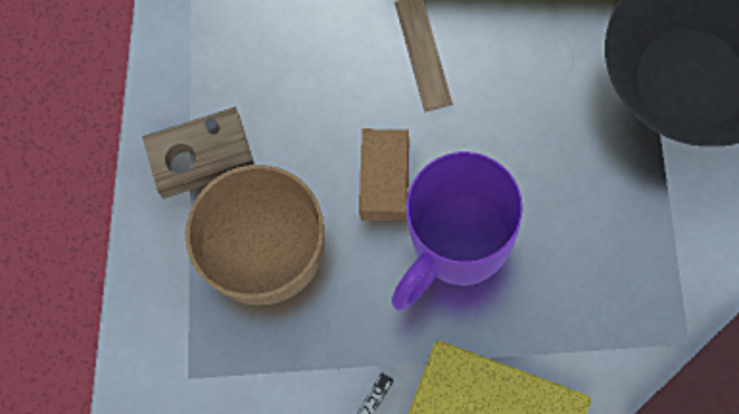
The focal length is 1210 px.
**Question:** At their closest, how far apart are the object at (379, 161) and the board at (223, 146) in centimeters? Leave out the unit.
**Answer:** 7.8

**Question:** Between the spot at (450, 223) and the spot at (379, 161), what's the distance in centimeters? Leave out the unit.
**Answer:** 6.8

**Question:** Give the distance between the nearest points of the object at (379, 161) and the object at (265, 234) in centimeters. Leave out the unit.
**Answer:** 2.6

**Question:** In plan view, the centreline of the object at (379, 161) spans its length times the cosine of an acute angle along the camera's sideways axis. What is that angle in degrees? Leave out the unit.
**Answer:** 88

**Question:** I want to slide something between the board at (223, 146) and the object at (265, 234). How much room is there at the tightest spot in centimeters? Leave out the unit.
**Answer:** 1.0

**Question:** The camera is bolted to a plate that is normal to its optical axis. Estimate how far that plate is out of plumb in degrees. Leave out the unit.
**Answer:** 74

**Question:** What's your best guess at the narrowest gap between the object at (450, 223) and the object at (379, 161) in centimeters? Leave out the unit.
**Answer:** 0.7

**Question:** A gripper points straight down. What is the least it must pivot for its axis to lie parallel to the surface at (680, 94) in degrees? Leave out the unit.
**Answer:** 90

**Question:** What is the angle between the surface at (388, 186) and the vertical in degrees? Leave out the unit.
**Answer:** 90

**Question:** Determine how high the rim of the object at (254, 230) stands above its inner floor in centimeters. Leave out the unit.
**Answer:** 3.3

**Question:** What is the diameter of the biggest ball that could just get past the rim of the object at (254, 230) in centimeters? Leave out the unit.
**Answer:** 8.9

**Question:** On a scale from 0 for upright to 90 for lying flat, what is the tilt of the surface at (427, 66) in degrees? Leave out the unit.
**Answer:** 90

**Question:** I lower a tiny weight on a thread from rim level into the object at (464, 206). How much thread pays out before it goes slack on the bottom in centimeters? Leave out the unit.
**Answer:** 8.4

